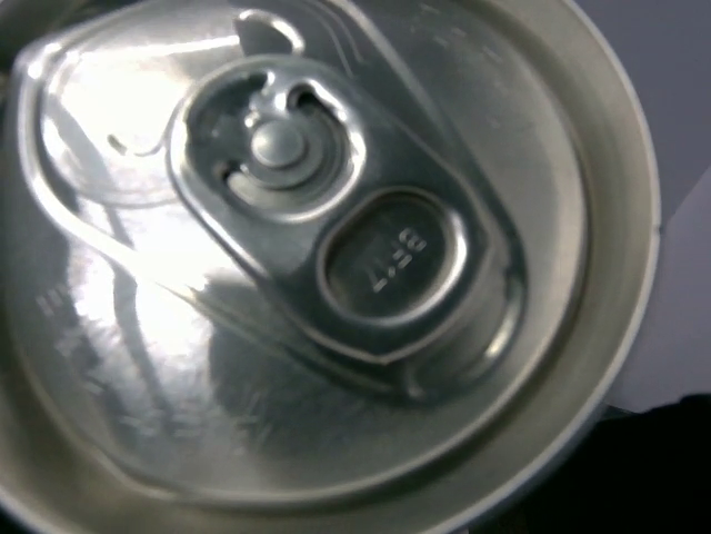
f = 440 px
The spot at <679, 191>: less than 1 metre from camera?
Yes.
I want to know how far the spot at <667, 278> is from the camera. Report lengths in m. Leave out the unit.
0.633
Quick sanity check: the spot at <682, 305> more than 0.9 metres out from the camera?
No.
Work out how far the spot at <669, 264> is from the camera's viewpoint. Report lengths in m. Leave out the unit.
0.628
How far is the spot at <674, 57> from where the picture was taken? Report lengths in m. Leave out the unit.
0.527
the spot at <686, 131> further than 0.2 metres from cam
Yes.
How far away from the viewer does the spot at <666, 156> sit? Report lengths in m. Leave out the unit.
0.563
